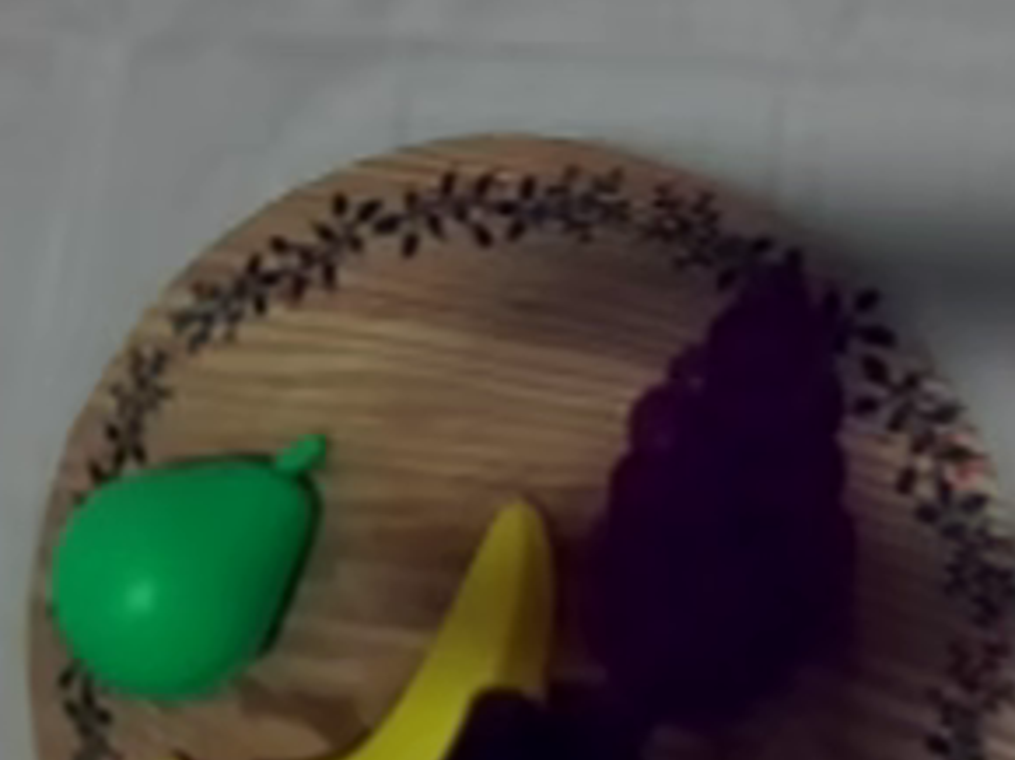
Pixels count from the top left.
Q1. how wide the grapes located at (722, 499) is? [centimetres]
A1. 6.0 cm.

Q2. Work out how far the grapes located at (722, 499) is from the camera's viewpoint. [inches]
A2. 12.9 in.

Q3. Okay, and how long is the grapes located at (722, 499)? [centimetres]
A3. 9.2 cm.

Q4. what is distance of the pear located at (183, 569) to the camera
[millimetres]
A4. 359 mm.

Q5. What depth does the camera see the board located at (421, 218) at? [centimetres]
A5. 39.4 cm.

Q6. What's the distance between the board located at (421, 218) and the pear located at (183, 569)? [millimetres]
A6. 122 mm.

